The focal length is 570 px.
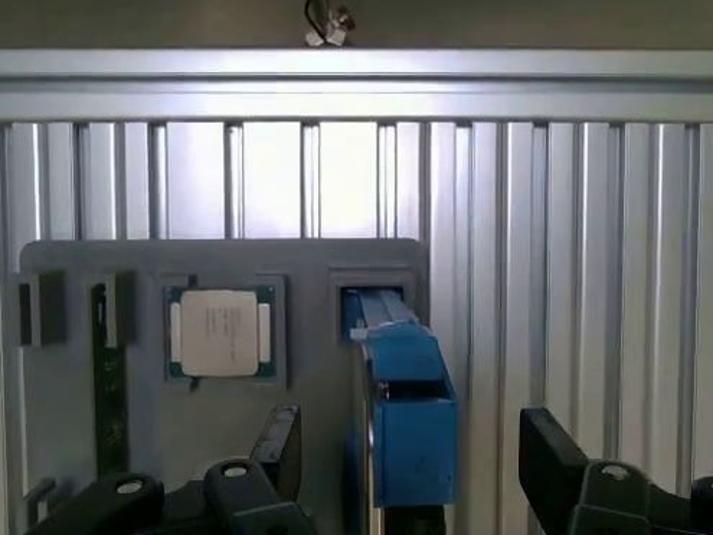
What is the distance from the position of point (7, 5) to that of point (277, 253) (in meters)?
1.142

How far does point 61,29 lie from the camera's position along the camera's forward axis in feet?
3.582

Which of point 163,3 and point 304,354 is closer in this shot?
point 304,354

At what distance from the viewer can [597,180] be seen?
291 millimetres

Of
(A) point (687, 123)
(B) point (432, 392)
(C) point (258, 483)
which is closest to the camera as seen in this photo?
(C) point (258, 483)

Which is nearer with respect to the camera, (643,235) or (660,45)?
(643,235)

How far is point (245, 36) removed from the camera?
3.573ft

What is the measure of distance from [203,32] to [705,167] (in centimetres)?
101.7

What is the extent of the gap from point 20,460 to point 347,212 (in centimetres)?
21.6

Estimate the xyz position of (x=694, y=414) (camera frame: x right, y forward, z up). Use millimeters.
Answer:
(180, 299, -78)

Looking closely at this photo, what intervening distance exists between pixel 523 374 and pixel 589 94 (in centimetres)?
15.0

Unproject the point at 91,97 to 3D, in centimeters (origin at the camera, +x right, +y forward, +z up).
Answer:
(-13.6, 28.8, 8.7)

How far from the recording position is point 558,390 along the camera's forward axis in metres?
0.298

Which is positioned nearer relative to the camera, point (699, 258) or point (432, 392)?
point (432, 392)

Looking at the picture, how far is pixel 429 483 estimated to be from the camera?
0.138 metres

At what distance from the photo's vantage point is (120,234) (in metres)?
0.294

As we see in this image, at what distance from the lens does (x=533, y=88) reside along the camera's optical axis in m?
0.288

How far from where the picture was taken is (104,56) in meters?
0.285

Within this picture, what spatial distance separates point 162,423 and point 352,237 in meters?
0.136

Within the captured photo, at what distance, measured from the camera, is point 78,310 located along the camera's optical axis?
28.9 centimetres

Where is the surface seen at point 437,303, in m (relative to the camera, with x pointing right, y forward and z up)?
(0.042, 0.295, -0.019)

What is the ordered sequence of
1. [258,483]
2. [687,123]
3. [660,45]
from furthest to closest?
[660,45]
[687,123]
[258,483]

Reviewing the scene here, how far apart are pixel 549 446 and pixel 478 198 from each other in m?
0.188
